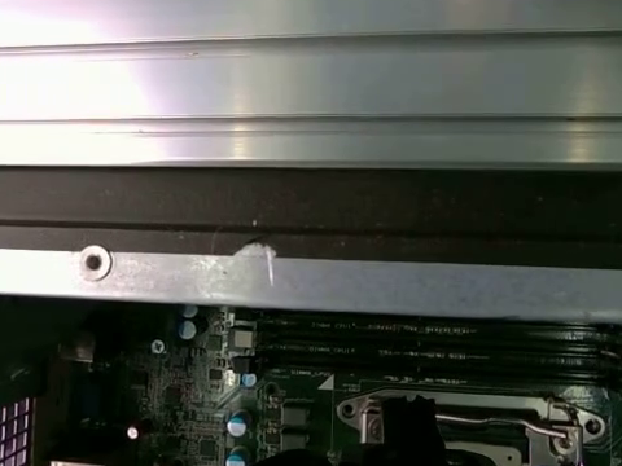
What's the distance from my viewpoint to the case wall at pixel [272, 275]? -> 68 mm.
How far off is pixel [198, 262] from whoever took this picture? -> 69 mm.
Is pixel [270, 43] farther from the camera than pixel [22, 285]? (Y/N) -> Y.
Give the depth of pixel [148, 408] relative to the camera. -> 219 mm.
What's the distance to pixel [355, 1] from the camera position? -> 243 mm.
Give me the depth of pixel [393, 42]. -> 242 mm.
